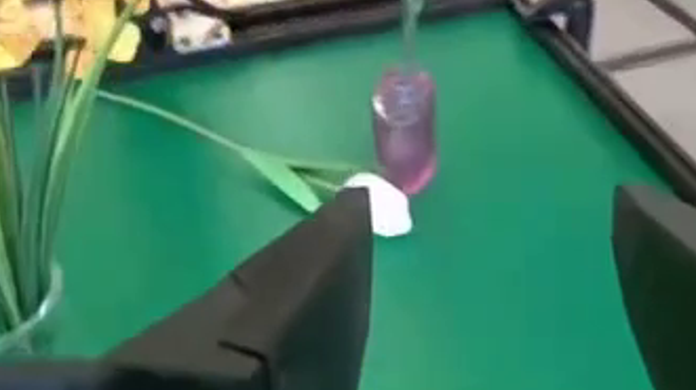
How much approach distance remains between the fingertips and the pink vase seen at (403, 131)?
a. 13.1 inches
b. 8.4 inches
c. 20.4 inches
a.
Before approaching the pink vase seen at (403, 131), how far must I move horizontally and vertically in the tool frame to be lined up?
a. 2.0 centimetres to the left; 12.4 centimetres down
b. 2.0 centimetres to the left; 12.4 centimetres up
a.
